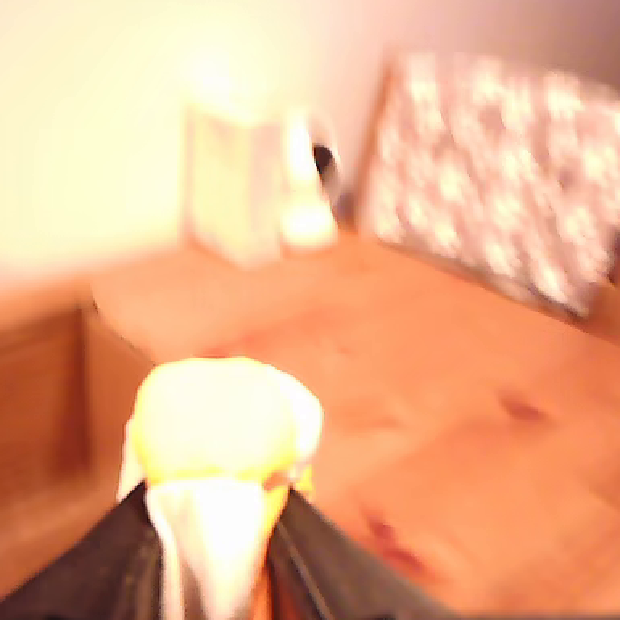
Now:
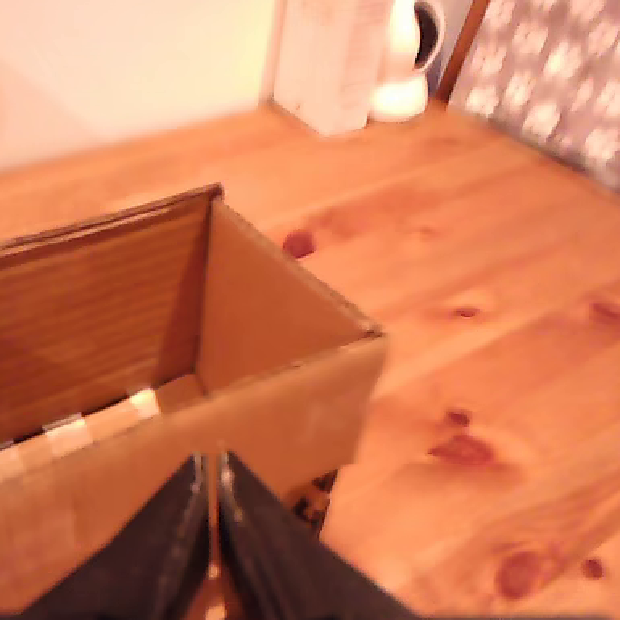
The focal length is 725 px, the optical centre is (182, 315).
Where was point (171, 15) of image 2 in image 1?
[83, 167]
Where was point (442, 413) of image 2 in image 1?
[370, 526]
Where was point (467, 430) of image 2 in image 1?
[397, 543]
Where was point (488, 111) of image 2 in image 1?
[396, 236]
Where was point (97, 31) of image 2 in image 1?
[11, 185]
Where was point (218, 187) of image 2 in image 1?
[89, 303]
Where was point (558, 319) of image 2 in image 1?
[478, 424]
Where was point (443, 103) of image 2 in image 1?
[353, 233]
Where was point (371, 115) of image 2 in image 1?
[285, 246]
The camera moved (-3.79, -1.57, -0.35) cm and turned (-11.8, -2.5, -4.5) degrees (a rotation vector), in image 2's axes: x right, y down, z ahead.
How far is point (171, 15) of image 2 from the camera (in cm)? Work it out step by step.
Same point in image 1: (83, 167)
Lens distortion: small
Corrected for the turn = (83, 167) rotated by (11.8, 2.5, 4.5) degrees = (128, -3)
Disparity in x = 128 - 171 = -43 px
Pixels from centre = 128 - 182 = -54 px
Depth = (focal length · move right - pixels from centre · move ahead) / disparity = (725 · (-3.79) - (-54) · (-0.35)) / (-43) = (-2747.75 - 18.9) / (-43) = -2766.65 / (-43) = 64.3 cm
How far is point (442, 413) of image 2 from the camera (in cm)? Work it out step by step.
Same point in image 1: (370, 526)
Lens distortion: small
Corrected for the turn = (370, 526) rotated by (11.8, 2.5, 4.5) degrees = (385, 387)
Disparity in x = 385 - 442 = -57 px
Pixels from centre = 385 - 182 = 203 px
Depth = (focal length · move right - pixels from centre · move ahead) / disparity = (725 · (-3.79) - 203 · (-0.35)) / (-57) = (-2747.75 - (-71.05)) / (-57) = -2676.7 / (-57) = 47.0 cm
